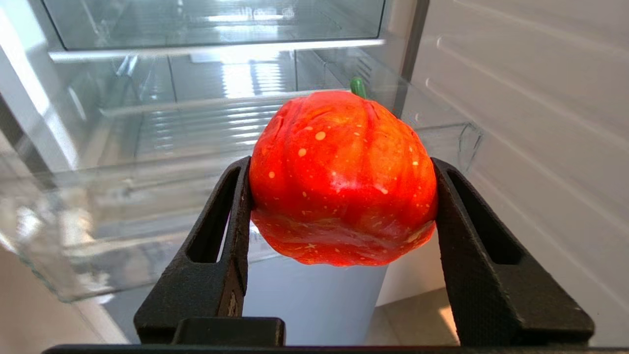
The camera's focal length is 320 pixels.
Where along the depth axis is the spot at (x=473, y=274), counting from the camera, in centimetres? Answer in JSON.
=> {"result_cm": 8.2}
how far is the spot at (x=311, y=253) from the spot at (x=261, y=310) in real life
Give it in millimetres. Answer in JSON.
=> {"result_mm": 705}
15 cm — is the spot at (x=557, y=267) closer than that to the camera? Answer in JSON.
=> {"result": false}
